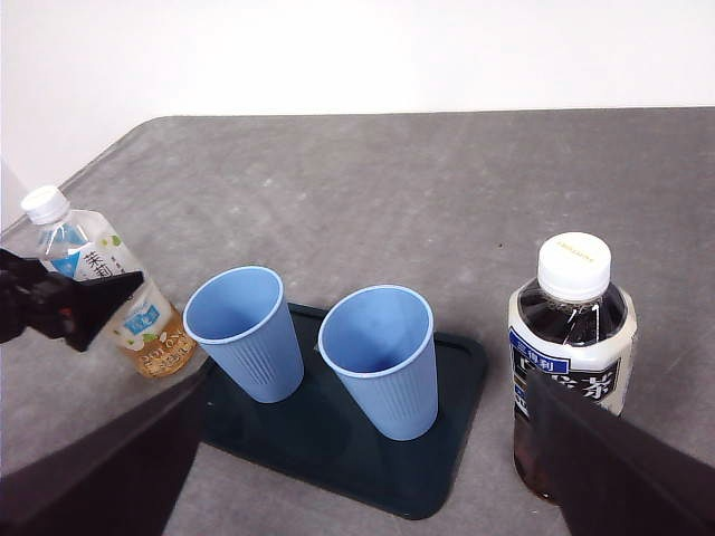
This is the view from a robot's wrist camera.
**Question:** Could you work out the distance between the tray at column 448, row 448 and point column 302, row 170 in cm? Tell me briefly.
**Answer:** I get 47.3 cm.

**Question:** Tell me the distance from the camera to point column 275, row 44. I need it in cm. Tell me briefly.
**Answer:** Its depth is about 78.1 cm.

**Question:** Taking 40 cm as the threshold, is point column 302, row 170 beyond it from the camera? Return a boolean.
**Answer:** True

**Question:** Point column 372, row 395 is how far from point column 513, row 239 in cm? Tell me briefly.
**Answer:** It's about 27.6 cm.

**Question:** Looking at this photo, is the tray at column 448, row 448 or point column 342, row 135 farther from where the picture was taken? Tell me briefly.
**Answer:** That's point column 342, row 135.

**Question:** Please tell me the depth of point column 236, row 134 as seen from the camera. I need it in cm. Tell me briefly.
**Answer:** Estimated at 86.5 cm.

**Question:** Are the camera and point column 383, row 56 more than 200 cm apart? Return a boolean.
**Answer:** False

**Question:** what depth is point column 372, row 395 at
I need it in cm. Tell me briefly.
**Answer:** Its depth is about 34.4 cm.

